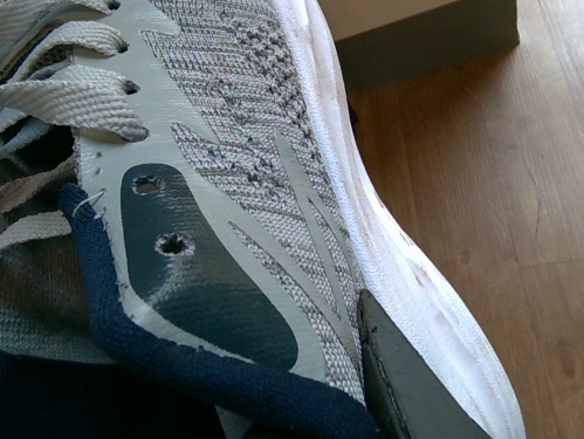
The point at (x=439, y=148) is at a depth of 614mm.
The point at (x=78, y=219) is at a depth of 70mm.
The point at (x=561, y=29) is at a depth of 596mm.
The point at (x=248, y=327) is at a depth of 65mm.
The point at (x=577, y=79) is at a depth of 568mm.
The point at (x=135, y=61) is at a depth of 94mm.
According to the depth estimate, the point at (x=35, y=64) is 97mm from the camera.
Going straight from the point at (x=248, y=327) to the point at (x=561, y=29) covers 698mm.
